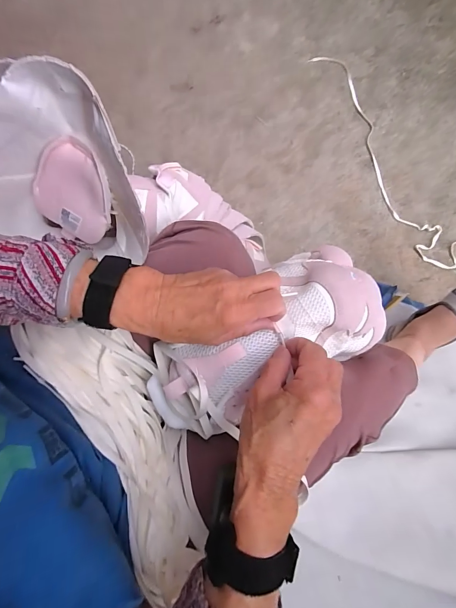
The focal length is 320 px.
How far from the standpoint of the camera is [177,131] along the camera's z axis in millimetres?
805

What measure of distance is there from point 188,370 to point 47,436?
120 millimetres

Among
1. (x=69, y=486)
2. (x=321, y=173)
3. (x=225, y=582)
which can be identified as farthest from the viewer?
(x=321, y=173)

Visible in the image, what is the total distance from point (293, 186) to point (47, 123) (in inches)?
23.70

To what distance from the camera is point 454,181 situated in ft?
2.417

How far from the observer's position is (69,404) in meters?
0.338

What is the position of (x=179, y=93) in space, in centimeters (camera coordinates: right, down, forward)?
(-12.9, -57.6, 83.7)

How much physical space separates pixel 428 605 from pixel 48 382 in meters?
0.813

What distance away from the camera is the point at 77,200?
35.2 centimetres

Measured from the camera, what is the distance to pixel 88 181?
32.5 centimetres

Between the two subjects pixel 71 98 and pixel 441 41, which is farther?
pixel 441 41

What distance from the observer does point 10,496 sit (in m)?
0.231

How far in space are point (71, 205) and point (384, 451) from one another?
2.273 feet

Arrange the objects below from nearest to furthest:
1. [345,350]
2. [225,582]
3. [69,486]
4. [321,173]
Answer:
[225,582], [69,486], [345,350], [321,173]

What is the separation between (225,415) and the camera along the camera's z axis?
0.312 m

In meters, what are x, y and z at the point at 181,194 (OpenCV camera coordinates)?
(-0.075, -0.184, 0.522)

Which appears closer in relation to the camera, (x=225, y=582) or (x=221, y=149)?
(x=225, y=582)

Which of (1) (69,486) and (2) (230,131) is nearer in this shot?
(1) (69,486)

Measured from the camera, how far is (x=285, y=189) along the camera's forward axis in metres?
0.772

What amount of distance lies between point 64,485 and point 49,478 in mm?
13

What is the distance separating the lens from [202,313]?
26.4 centimetres

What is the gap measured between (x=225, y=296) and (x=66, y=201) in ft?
0.736

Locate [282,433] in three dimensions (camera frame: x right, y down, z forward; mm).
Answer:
(39, 91, 232)
